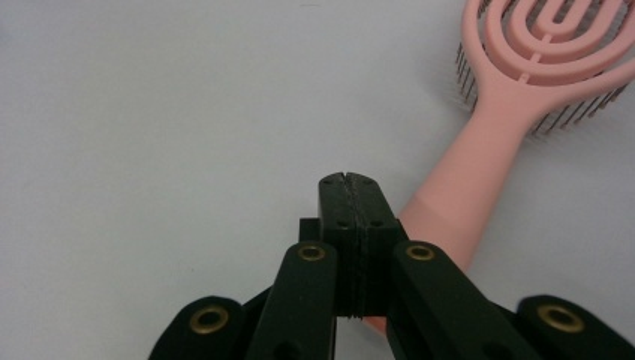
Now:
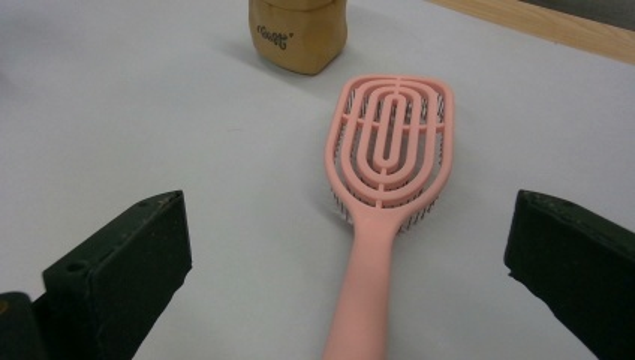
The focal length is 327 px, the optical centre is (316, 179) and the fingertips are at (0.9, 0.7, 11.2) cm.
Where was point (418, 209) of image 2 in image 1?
[586, 95]
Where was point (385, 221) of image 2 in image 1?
[527, 99]
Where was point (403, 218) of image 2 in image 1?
[557, 101]
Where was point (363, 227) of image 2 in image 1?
[491, 101]
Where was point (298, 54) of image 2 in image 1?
out of view
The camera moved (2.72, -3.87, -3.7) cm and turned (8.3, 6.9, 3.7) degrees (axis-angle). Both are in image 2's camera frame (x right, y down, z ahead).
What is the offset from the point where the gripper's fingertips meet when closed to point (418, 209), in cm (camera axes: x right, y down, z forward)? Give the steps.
Same point in image 1: (586, 95)
Lens distortion: small
Corrected for the turn = (586, 95) rotated by (-8.3, -6.9, -3.7) degrees = (516, 135)
Parallax in x = 516 − 418 = 98 px
Pixels from centre = 516 − 316 = 200 px
Depth = (focal length × move right − pixels from centre × move ahead) ÷ parallax = (327 × 2.72 − 200 × (-3.7)) ÷ 98 = (889.44 − (-740)) ÷ 98 = 1629.44 ÷ 98 = 16.6 cm
Right of the camera = (x − centre x) × depth ÷ focal length = (418 − 316) × 16.6 ÷ 327 = 5.2 cm
Down from the camera = (y − centre y) × depth ÷ focal length = (209 − 179) × 16.6 ÷ 327 = 1.5 cm
From the fingertips = (right, down, depth) − fingertips = (5.2, 1.5, 16.6) − (0.9, 0.7, 11.2) = (4.3, 0.8, 5.4) cm
Between the fingers? no
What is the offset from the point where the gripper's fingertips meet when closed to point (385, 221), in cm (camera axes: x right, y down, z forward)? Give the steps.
Same point in image 1: (527, 99)
Lens distortion: small
Corrected for the turn = (527, 99) rotated by (-8.3, -6.9, -3.7) degrees = (467, 140)
Parallax in x = 467 − 385 = 82 px
Pixels from centre = 467 − 316 = 151 px
Depth = (focal length × move right − pixels from centre × move ahead) ÷ parallax = (327 × 2.72 − 151 × (-3.7)) ÷ 82 = (889.44 − (-558.7)) ÷ 82 = 1448.14 ÷ 82 = 17.7 cm
Right of the camera = (x − centre x) × depth ÷ focal length = (385 − 316) × 17.7 ÷ 327 = 3.7 cm
Down from the camera = (y − centre y) × depth ÷ focal length = (221 − 179) × 17.7 ÷ 327 = 2.3 cm
From the fingertips = (right, down, depth) − fingertips = (3.7, 2.3, 17.7) − (0.9, 0.7, 11.2) = (2.8, 1.6, 6.5) cm
Between the fingers? no
